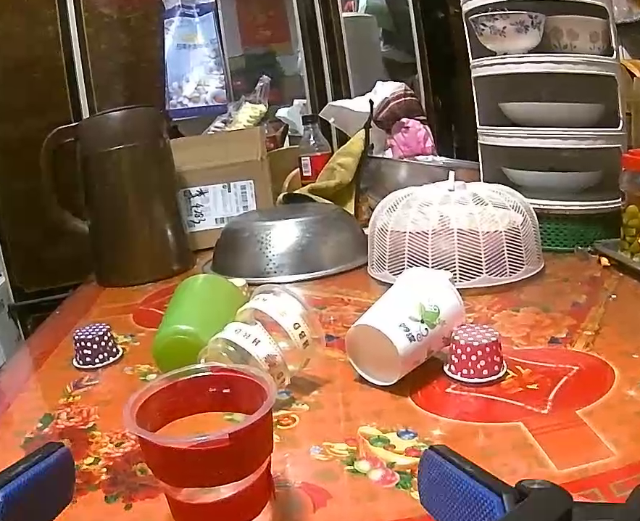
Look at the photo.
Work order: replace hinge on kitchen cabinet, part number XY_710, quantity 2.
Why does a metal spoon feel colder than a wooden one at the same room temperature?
Metal conducts heat away from your hand faster than wood does.
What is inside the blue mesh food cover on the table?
The mesh food cover on the table is white, not blue.
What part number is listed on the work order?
The part number listed is XY_710.
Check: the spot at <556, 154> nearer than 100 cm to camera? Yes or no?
yes
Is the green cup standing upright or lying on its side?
The green cup is lying on its side.
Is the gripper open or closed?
It is open.
